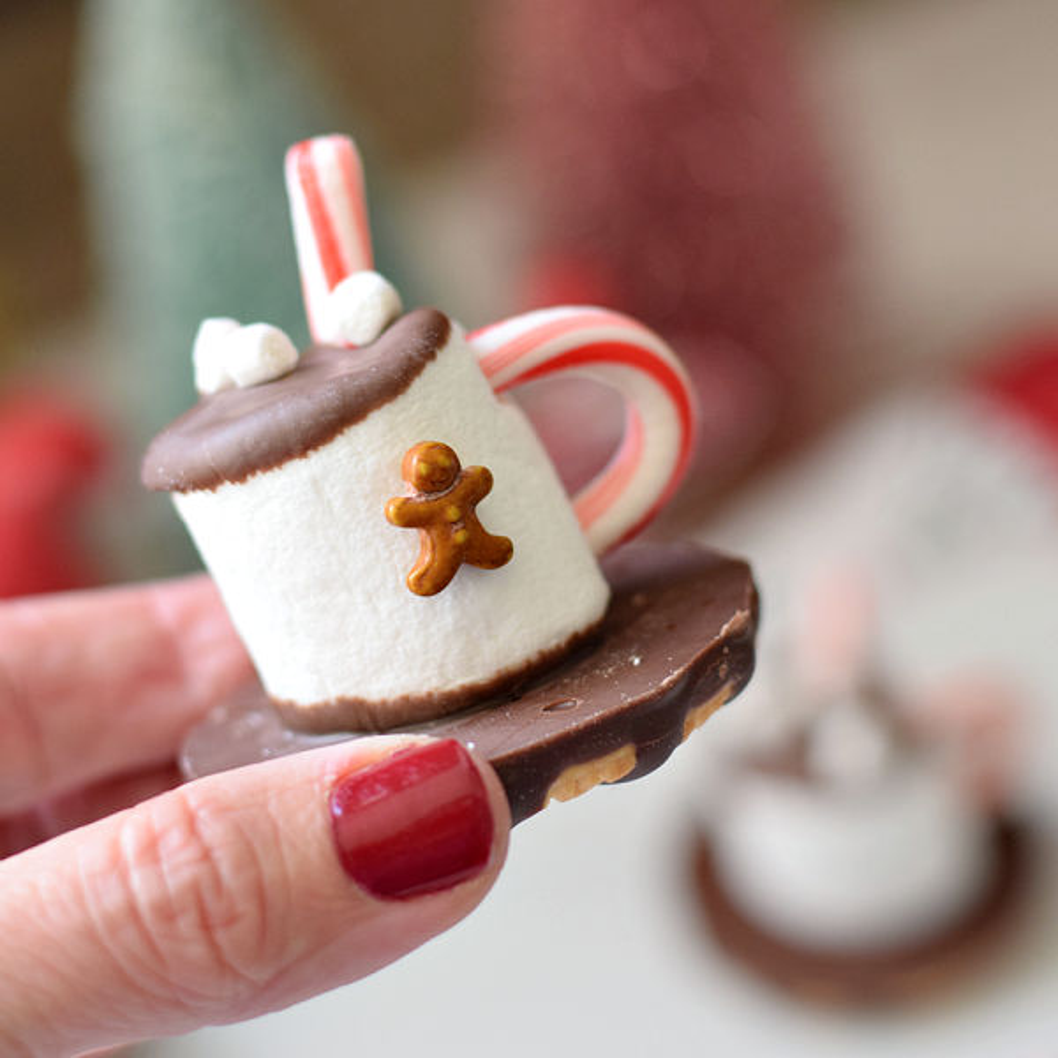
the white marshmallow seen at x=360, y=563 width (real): 2.9 centimeters.
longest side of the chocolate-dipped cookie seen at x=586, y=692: 4.7 centimeters.
